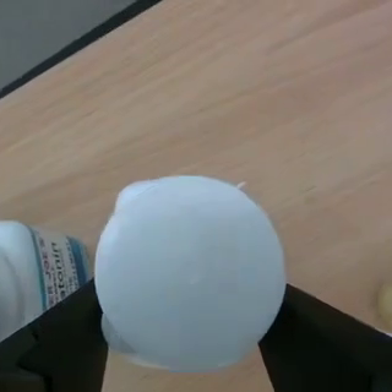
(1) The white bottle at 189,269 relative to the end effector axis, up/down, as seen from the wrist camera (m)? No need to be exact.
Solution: up by 0.02 m
